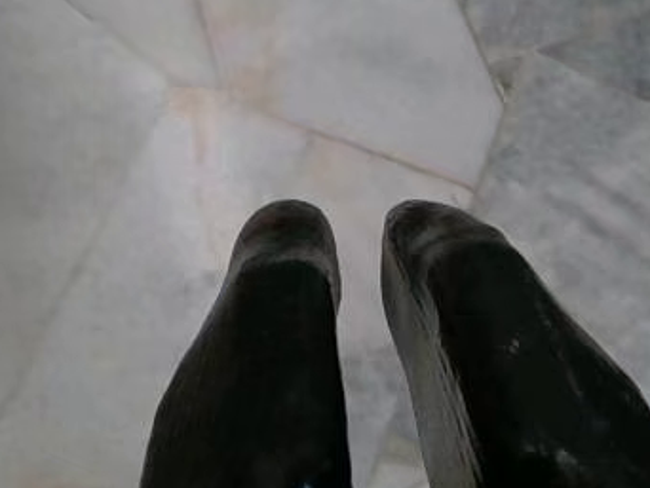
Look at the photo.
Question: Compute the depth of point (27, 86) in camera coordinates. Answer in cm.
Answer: It's roughly 76.7 centimeters from the lens.

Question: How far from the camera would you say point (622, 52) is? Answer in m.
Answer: That's 0.775 meters.

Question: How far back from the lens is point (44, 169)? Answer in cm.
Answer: Approximately 74.3 centimeters.

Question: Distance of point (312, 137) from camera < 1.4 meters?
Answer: yes

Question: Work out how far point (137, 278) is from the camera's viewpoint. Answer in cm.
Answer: Close to 70.7 centimeters.

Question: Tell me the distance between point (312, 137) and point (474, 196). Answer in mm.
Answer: It comes to 164 millimeters.

